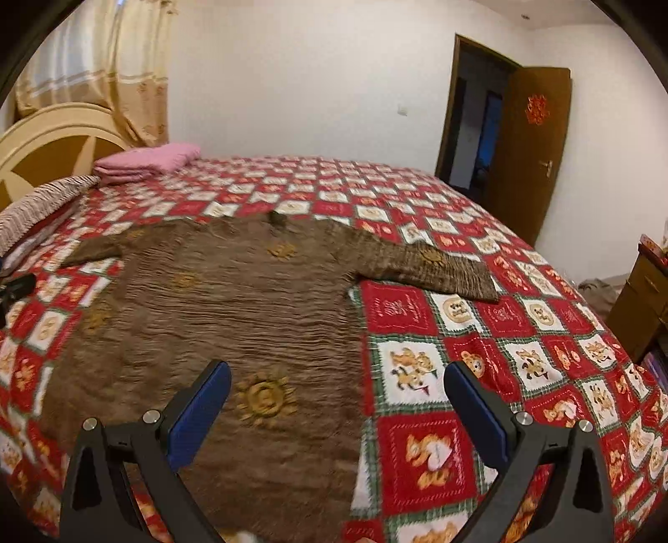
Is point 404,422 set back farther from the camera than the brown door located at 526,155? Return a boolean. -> false
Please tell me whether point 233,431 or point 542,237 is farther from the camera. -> point 542,237
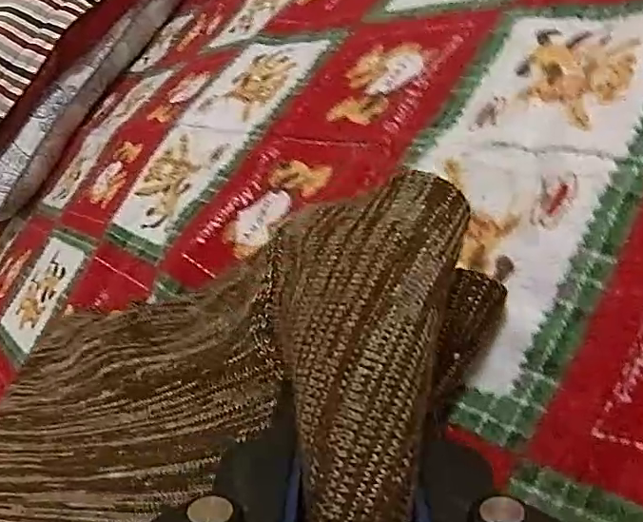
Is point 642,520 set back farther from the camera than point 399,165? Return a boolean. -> false
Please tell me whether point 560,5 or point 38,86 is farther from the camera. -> point 38,86
